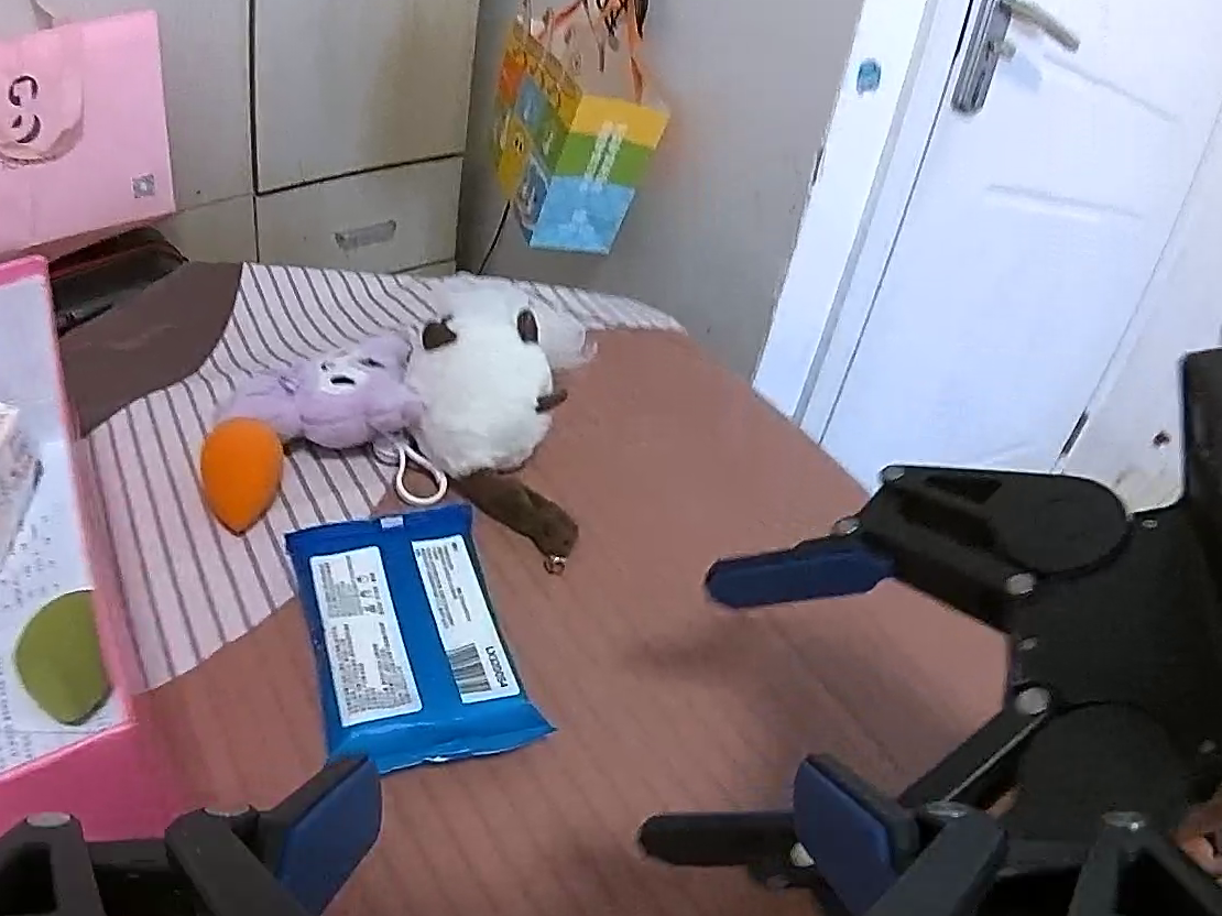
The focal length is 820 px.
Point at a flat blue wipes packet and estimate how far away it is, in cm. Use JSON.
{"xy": [412, 640], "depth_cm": 30.9}
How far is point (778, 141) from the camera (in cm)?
70.3
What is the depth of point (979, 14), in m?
0.60
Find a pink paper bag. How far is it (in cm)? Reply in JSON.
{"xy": [37, 139], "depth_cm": 64.4}
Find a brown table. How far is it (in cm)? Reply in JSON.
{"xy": [682, 579], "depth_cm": 38.1}
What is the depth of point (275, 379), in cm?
38.8
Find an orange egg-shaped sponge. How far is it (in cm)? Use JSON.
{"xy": [241, 469], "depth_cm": 34.5}
